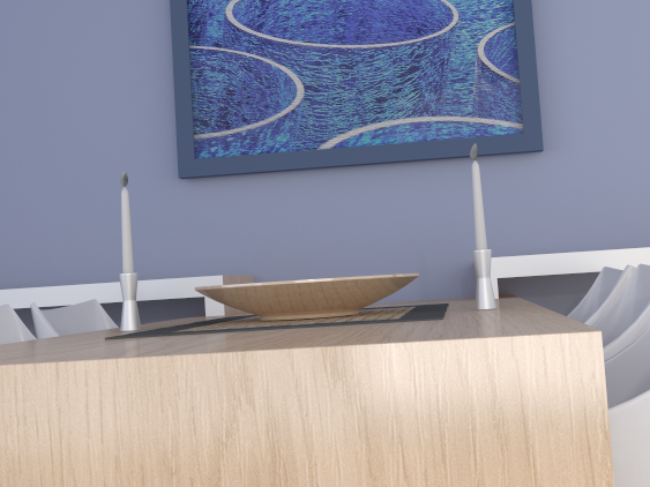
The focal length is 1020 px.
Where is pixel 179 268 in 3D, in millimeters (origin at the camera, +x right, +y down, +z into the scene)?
(-511, 86, 3621)

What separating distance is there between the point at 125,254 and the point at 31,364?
3.28 feet

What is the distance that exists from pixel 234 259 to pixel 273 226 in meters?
0.18

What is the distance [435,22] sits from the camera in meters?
3.45

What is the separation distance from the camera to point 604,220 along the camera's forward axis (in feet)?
11.2

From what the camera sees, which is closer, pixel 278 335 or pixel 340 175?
pixel 278 335

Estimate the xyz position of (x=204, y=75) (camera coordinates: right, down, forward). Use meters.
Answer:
(-0.42, -0.59, 3.56)

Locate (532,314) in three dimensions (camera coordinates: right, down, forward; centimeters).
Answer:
(35, 12, 171)

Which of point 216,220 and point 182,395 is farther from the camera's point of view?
point 216,220

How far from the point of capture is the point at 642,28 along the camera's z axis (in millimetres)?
3424

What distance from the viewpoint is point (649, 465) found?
1.28 metres

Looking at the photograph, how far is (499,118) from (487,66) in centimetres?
18

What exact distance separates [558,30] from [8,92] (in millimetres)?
1977

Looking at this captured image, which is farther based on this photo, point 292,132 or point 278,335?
point 292,132

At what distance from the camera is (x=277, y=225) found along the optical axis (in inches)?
141

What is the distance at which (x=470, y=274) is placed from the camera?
3479mm

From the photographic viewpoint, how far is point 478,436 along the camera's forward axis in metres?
1.16

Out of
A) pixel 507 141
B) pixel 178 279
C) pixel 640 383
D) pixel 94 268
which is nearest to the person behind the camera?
pixel 640 383

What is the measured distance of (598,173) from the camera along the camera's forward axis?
3431 millimetres

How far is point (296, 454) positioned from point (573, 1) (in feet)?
8.74

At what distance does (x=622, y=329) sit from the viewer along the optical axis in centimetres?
229

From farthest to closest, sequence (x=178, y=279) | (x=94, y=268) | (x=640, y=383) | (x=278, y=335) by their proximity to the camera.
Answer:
1. (x=94, y=268)
2. (x=178, y=279)
3. (x=640, y=383)
4. (x=278, y=335)

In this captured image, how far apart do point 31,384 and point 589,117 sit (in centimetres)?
260
